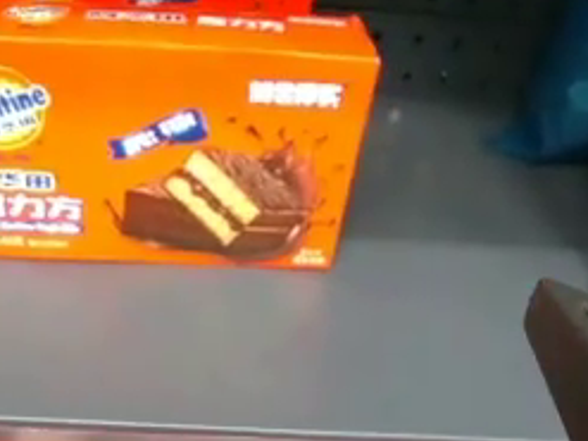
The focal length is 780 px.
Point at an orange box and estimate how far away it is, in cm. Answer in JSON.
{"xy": [139, 132], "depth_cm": 31.3}
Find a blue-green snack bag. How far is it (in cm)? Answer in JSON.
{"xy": [572, 127], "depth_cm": 47.1}
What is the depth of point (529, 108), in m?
0.49
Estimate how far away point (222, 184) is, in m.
0.33
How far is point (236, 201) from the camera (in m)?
0.34
